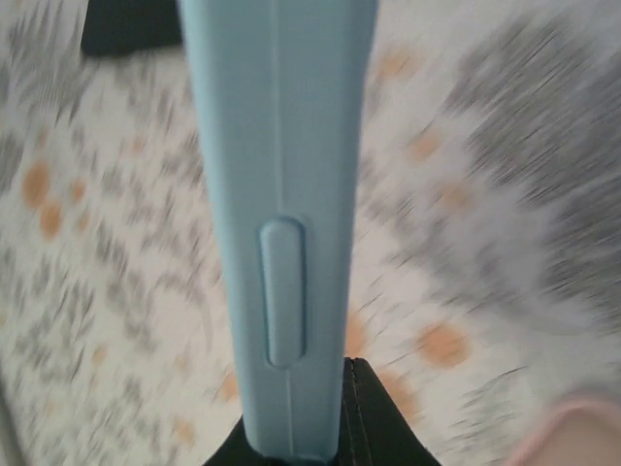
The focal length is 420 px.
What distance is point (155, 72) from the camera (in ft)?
0.960

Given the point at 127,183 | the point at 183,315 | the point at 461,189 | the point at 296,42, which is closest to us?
the point at 296,42

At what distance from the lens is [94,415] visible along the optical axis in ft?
0.935

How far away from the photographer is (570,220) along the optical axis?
167 millimetres

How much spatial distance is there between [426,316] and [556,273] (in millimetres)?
56

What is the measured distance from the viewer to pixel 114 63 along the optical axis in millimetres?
316

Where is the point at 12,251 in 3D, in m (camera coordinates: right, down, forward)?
(-0.255, 0.016, 0.354)

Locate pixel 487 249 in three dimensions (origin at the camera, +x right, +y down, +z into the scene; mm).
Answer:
(77, 7, 180)

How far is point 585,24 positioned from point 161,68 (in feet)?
0.819

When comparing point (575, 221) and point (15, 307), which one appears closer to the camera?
point (575, 221)

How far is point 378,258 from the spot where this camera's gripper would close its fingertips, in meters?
0.114

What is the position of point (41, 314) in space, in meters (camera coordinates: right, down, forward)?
(-0.211, 0.064, 0.325)

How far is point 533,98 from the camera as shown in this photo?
17.8 centimetres

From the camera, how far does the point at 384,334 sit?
19.7 cm

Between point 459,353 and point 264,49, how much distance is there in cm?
17.2

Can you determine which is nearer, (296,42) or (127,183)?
(296,42)

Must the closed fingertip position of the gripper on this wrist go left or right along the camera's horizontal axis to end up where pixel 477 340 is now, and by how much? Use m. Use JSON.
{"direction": "right", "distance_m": 0.070}

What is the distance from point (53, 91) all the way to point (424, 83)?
0.313 metres

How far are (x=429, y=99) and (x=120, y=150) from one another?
0.219m

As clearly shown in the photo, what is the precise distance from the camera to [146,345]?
0.269m

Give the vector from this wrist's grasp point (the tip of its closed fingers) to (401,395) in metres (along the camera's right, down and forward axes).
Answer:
(0.039, 0.040, 0.095)

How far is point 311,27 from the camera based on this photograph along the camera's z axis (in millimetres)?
41

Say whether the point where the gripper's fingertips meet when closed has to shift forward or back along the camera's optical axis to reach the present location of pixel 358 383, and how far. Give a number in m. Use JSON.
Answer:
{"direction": "back", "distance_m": 0.017}

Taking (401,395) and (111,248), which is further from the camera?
(111,248)

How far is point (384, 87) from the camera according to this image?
0.692ft

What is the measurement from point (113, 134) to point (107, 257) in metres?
0.091

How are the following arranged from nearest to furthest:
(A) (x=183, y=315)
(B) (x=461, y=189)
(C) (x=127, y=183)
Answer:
(B) (x=461, y=189) → (A) (x=183, y=315) → (C) (x=127, y=183)
